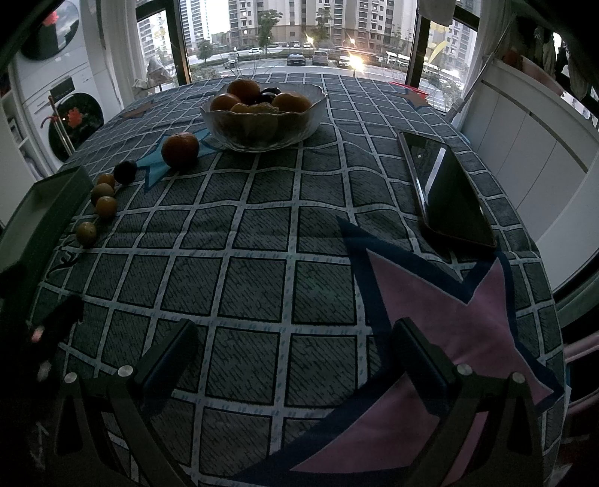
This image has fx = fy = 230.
**Question:** Looking at this photo, what's the depth of pixel x=322, y=200, in centimeters?
**Answer:** Roughly 15.9 cm.

**Question:** How far is the bowl from me, looking through this camera, in centimeters?
**Answer:** Roughly 16.5 cm.

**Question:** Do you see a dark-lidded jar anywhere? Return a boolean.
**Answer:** False

**Question:** Could you estimate how far the matt woven cloth seen at x=262, y=232 is from the camera, in centimeters?
**Answer:** Roughly 14.5 cm.

**Question:** If you measured from the camera, would pixel x=165, y=177 or pixel x=373, y=135 be closer?
**Answer:** Pixel x=165, y=177.

**Question:** Is the phone out past 9.7 cm from the camera? Return a boolean.
**Answer:** True

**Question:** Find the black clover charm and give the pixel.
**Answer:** This photo doesn't show any black clover charm.

